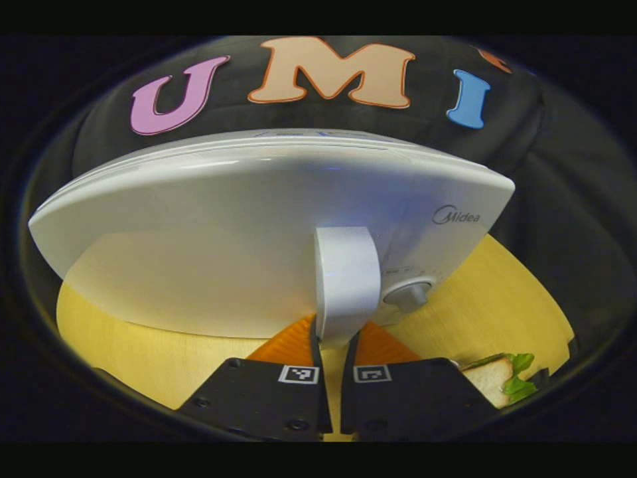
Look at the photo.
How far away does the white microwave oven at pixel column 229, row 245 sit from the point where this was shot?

Close to 0.097 meters.

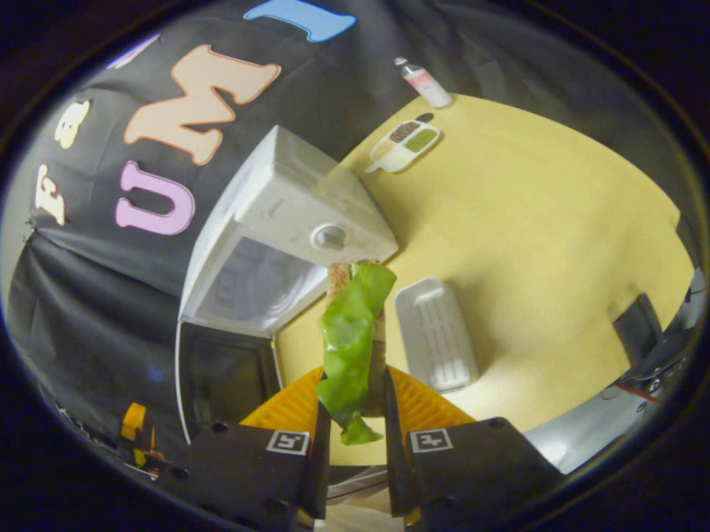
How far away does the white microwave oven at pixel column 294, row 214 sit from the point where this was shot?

Close to 0.259 meters.

